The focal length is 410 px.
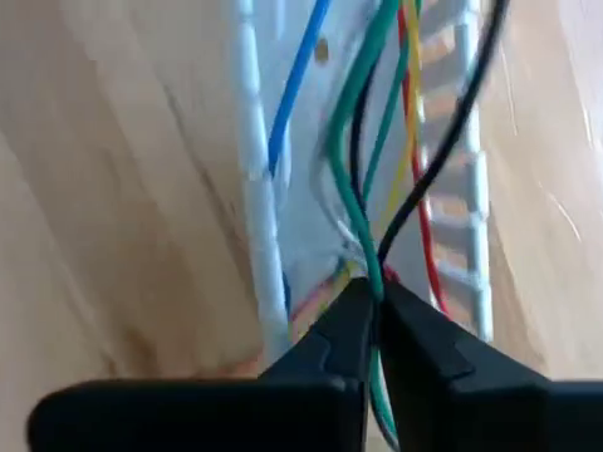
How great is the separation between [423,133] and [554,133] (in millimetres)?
48

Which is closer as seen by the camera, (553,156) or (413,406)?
(413,406)

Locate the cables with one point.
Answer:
(356, 138)

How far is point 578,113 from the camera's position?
0.434 ft

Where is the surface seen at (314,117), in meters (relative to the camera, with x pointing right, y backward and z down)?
(0.004, -0.123, -0.033)

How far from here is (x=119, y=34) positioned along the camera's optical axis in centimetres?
11.5

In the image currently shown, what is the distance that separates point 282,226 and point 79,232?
57 millimetres

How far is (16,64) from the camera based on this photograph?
114 millimetres

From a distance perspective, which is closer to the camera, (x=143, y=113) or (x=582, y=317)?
(x=143, y=113)

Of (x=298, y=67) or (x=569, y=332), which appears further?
(x=569, y=332)

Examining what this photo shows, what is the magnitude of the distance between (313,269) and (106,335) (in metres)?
0.06

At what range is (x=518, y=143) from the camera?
0.13m

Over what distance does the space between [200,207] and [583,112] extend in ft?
0.43

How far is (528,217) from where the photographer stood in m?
0.14

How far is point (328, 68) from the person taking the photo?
0.400 feet

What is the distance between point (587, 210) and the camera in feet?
0.45

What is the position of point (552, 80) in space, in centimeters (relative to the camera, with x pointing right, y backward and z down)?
(8.5, -13.0, -4.9)

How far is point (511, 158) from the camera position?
132mm
